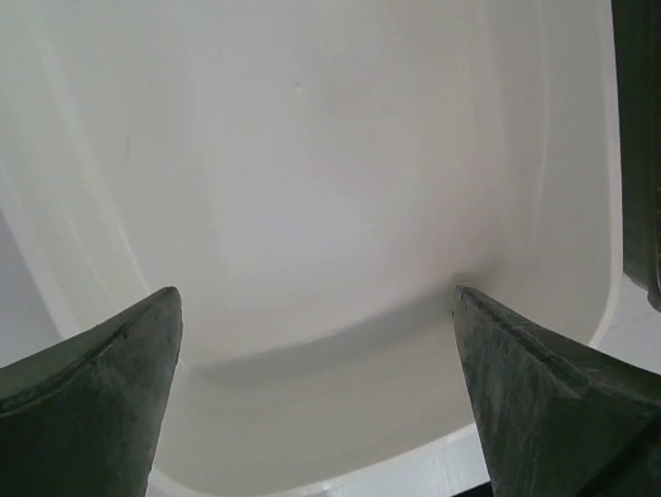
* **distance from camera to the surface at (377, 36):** 32.8 cm.
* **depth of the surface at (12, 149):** 23.3 cm.
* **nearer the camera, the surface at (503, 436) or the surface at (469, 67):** The surface at (503, 436).
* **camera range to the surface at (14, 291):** 31.1 cm.
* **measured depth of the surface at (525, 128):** 35.0 cm.
